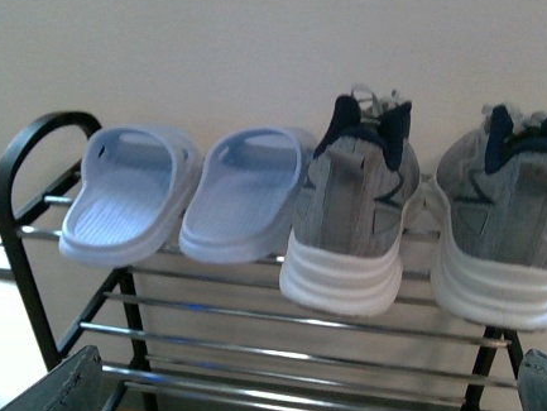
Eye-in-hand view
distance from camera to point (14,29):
52.2 cm
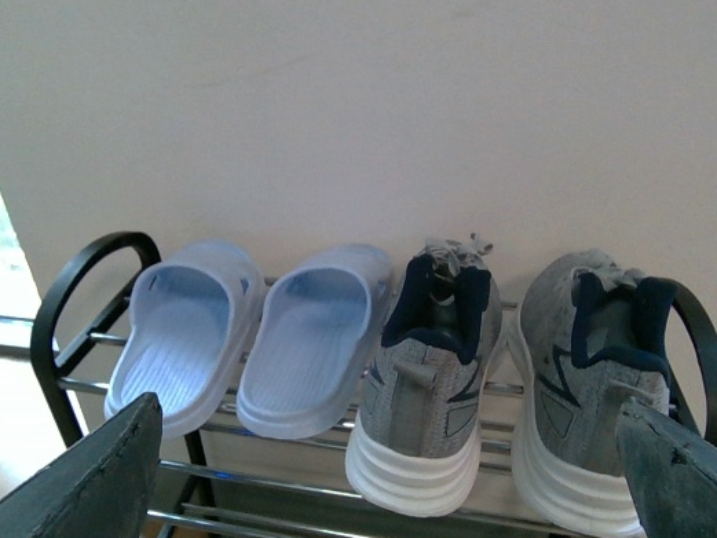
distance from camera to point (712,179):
47.6 cm
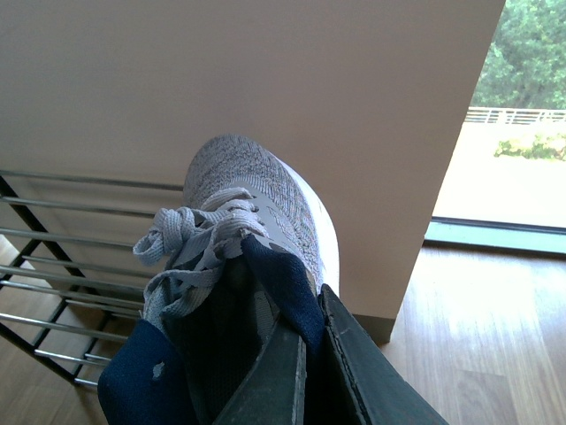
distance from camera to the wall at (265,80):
38.7 cm
